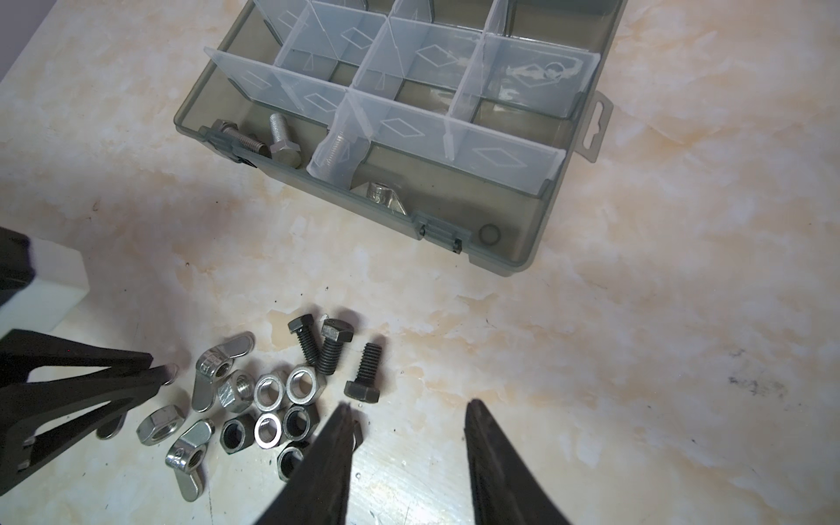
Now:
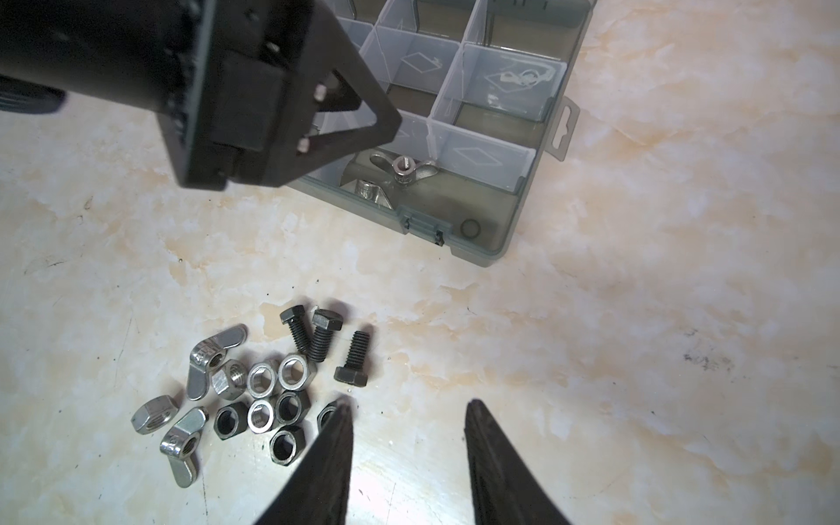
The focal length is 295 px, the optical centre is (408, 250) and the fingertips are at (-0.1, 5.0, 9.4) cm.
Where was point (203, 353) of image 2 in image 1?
[210, 363]
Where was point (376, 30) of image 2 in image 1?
[389, 22]
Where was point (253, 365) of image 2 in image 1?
[260, 376]
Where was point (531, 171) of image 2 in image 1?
[560, 173]
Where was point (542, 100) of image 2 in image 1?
[570, 95]
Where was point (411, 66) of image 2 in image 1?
[426, 59]
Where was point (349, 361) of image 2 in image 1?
[360, 375]
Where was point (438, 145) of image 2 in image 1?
[455, 145]
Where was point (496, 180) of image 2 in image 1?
[519, 183]
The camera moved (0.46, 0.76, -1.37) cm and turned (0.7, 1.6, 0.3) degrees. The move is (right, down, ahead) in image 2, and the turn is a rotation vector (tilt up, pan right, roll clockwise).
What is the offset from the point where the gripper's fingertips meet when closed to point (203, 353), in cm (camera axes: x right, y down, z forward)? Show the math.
Match in image 1: (210, 363)
Lens distortion: small
Without the rotation = (210, 363) rotated by (-0.7, -1.6, -0.3) degrees = (197, 370)
Parallax in y = 370 - 353 = 17 px
Pixels from centre = 370 - 250 = 120 px
Depth = (focal length · move down - pixels from centre · move ahead) / parallax = (295 · 0.76 - 120 · (-1.37)) / 17 = (224.2 - (-164.4)) / 17 = 388.6 / 17 = 22.9 cm
Right of the camera ≈ -15.9 cm
Down from the camera ≈ 7.5 cm
Offset = (right, down, depth) - fingertips = (-15.9, 7.5, 22.9) - (-0.1, 5.0, 9.4) = (-15.8, 2.5, 13.5) cm
Would closing now pinch that exact spot? no
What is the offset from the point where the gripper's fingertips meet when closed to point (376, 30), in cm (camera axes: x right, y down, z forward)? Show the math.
Match in image 1: (389, 22)
Lens distortion: small
Without the rotation = (389, 22) rotated by (-0.7, -1.6, -0.3) degrees = (380, 27)
Parallax in x = 380 - 376 = 4 px, too small to triangulate
Estimated depth ≈ 23.0 cm
Right of the camera ≈ -2.5 cm
Down from the camera ≈ -16.0 cm
Offset = (right, down, depth) - fingertips = (-2.5, -16.0, 23.0) - (-0.1, 5.0, 9.4) = (-2.4, -21.0, 13.6) cm
Would closing now pinch that exact spot? no
